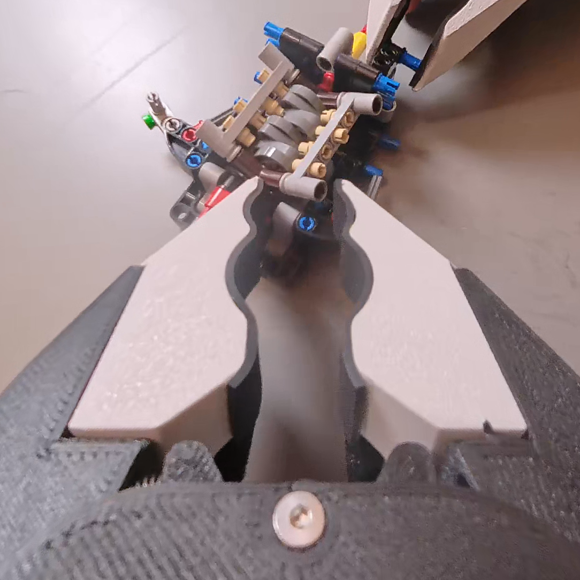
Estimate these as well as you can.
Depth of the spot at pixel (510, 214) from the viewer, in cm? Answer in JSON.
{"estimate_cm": 17.1}

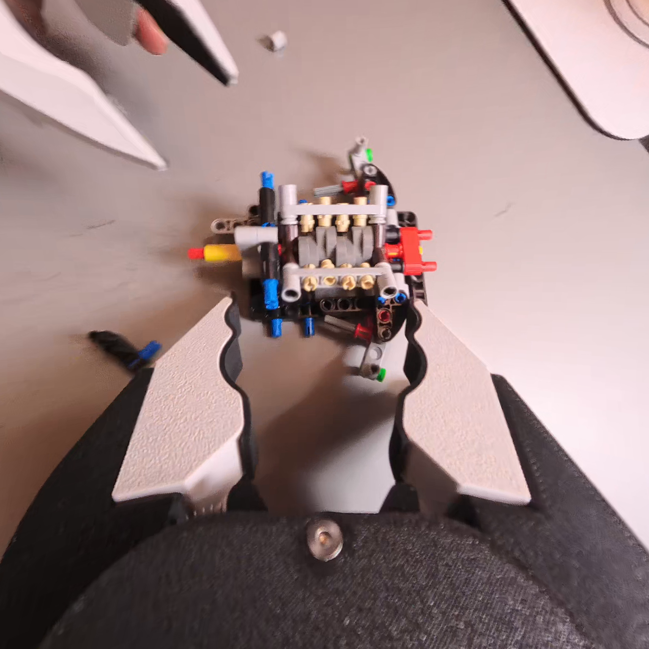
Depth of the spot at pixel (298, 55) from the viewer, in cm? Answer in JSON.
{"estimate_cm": 18.7}

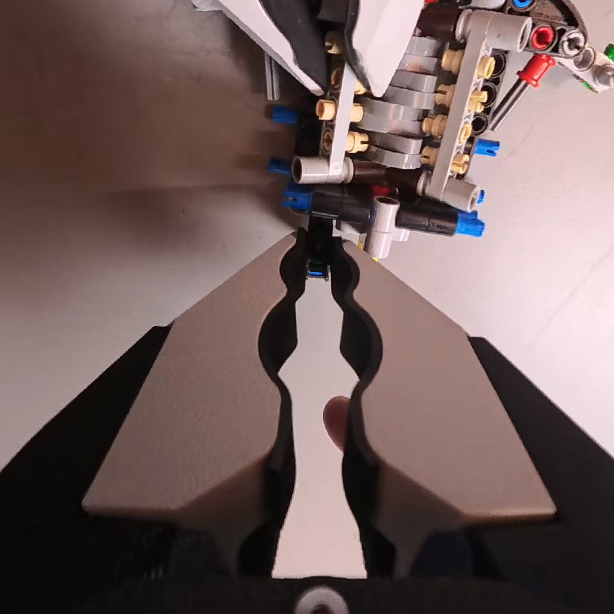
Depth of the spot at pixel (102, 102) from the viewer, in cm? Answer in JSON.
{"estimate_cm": 15.6}

